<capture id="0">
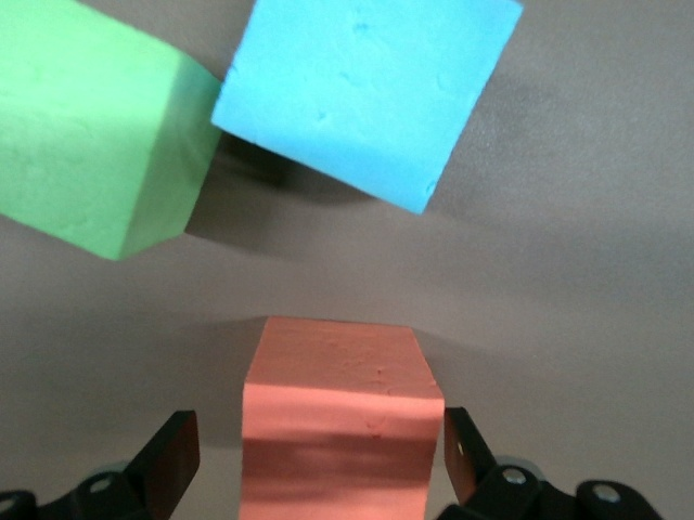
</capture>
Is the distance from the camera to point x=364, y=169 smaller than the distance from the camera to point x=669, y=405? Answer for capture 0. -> Yes.
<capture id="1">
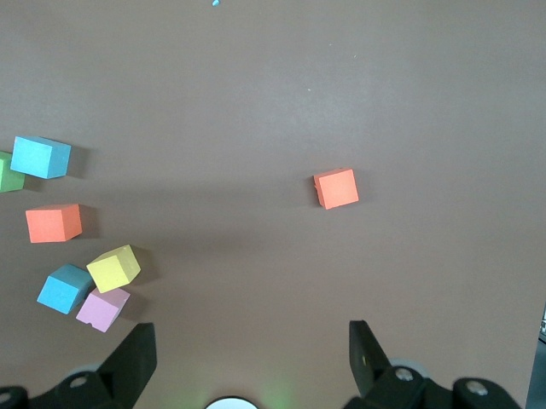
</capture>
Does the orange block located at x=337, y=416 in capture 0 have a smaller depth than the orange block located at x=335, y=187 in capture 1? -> Yes.
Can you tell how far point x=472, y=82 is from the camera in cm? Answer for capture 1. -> 61.5
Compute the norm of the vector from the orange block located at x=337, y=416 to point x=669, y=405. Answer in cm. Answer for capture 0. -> 17.1
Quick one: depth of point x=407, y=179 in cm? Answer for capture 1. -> 64.7
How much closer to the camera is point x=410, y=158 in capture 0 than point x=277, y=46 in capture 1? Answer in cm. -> 48.1
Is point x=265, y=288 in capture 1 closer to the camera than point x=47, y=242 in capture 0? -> No.
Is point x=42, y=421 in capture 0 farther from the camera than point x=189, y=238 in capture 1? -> No.
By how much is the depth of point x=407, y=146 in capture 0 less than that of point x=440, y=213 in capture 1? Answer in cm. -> 55.3
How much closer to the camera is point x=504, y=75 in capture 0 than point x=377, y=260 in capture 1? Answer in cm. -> 51.6
